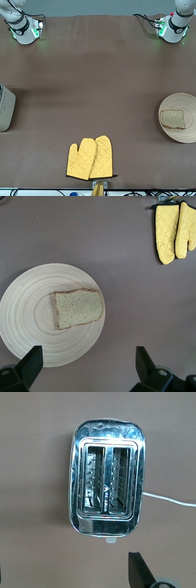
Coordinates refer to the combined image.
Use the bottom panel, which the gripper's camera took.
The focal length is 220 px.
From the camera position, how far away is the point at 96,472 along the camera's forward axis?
545mm

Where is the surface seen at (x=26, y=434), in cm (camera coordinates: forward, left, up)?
(59.4, 20.3, 15.7)

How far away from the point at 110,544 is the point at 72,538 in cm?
11.5

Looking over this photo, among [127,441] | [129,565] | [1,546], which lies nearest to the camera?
[129,565]

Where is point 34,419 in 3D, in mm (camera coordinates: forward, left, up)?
(589, 178, 197)

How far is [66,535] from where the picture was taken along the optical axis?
2.152 ft

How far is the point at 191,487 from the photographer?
66.5 cm

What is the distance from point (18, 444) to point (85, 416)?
0.669 feet

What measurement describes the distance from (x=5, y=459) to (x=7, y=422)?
4.14 inches

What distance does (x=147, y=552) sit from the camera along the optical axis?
689mm

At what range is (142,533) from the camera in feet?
2.221

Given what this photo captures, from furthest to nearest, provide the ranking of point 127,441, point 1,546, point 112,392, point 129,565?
point 1,546 > point 112,392 > point 127,441 > point 129,565

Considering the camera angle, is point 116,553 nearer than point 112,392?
No

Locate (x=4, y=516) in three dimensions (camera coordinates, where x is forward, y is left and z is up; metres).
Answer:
(0.627, 0.277, -0.079)

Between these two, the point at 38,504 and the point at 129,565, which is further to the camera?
the point at 38,504

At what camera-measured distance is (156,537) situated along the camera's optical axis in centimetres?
68.3

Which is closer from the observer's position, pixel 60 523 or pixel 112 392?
pixel 112 392

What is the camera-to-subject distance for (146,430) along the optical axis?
24.60 inches

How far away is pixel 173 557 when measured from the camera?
699 millimetres

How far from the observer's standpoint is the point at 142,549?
68.6cm

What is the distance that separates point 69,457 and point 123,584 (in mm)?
427

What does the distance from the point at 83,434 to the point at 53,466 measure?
0.692 ft

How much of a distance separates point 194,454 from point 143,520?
0.241 meters
